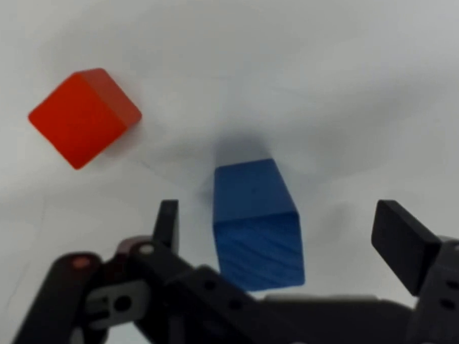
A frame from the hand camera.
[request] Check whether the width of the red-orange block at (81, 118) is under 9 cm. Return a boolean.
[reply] True
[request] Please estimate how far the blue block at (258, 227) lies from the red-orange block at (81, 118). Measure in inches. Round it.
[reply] Just about 3 in.
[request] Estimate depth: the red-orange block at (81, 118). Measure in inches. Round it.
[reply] About 6 in.
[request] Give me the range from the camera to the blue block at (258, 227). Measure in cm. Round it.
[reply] About 12 cm.
